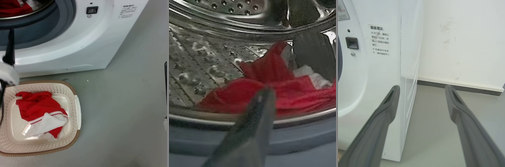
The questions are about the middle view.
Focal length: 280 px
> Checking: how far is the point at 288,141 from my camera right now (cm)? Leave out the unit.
21.9
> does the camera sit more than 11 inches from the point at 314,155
no
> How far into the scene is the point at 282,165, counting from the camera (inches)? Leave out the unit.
7.9
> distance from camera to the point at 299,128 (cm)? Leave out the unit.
22.9
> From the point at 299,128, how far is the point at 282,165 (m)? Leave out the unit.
0.038
